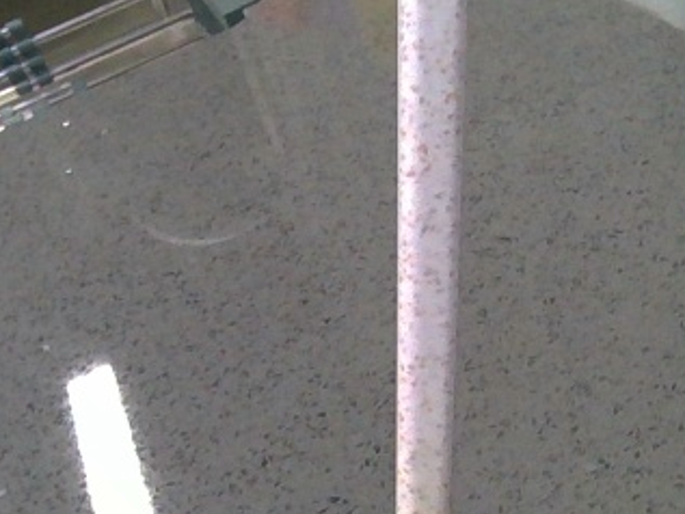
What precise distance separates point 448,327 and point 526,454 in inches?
8.79

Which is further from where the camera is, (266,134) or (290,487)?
(266,134)

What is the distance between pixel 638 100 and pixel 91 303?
0.293 m

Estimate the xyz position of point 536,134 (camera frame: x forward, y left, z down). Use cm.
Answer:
(44.3, -9.8, -6.1)

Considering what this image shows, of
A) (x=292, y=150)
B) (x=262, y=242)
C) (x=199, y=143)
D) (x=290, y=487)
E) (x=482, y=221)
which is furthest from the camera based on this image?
(x=199, y=143)

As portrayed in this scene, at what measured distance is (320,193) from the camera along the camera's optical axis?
0.454 metres

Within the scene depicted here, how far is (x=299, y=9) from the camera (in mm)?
639

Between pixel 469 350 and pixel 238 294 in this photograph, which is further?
pixel 238 294

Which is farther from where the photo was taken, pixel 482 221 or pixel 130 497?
pixel 482 221

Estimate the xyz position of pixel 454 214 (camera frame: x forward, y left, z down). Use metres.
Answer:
(0.083, -0.011, -0.004)

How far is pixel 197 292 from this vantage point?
1.365ft

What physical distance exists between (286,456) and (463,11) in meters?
0.264

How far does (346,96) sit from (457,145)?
1.483 feet

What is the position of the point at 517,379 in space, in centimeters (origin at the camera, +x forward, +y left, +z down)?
(32.1, -6.6, 4.6)

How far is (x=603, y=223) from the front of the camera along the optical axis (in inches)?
14.87

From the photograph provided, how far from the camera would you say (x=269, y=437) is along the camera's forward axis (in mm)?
332

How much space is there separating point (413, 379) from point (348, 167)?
0.382 metres

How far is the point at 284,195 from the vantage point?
46.2 centimetres

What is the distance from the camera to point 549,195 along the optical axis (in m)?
0.402

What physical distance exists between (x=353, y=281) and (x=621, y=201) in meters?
0.124

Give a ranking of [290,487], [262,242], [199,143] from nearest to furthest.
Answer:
1. [290,487]
2. [262,242]
3. [199,143]

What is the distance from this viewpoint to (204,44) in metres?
0.638

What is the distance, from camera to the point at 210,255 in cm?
43.7
